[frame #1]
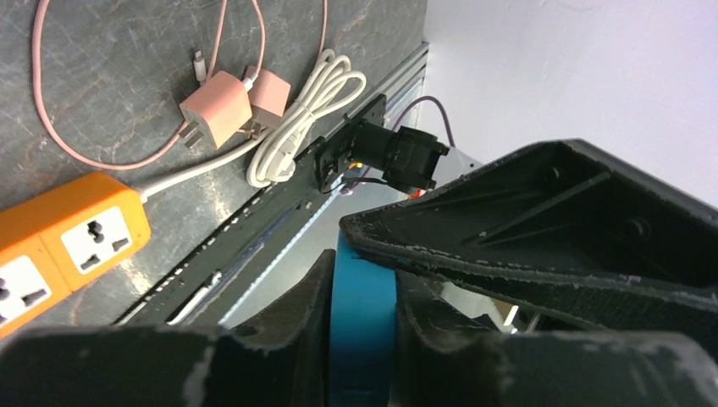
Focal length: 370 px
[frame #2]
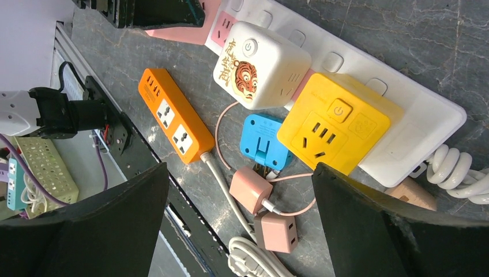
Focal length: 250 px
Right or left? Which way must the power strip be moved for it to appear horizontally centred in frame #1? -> Right.
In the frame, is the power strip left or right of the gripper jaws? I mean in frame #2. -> Right.
